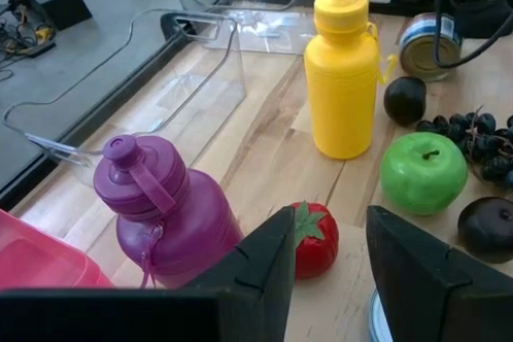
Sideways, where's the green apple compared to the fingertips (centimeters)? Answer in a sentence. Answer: The left/right gap between the gripper fingers and the green apple measures 10 centimetres right.
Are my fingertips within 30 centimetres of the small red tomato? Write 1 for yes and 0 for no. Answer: 1
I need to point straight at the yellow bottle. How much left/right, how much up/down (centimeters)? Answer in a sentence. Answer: Aligning the claw with the yellow bottle in the end effector's frame takes 3 centimetres right and 4 centimetres up.
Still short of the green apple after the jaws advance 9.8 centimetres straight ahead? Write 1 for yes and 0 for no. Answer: 1
